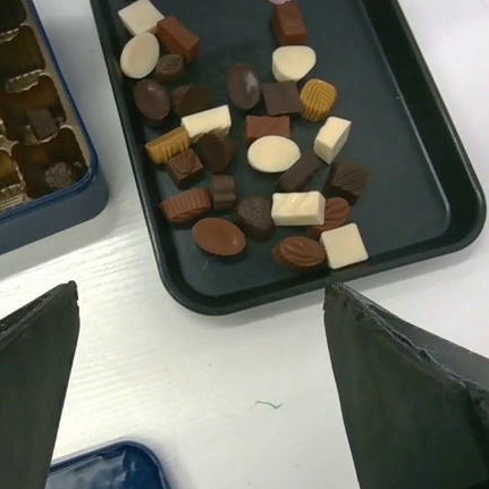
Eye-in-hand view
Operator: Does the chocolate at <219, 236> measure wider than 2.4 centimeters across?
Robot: yes
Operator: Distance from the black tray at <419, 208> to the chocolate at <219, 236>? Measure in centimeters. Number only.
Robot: 15.9
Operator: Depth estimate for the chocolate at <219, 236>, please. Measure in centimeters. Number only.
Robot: 34.0
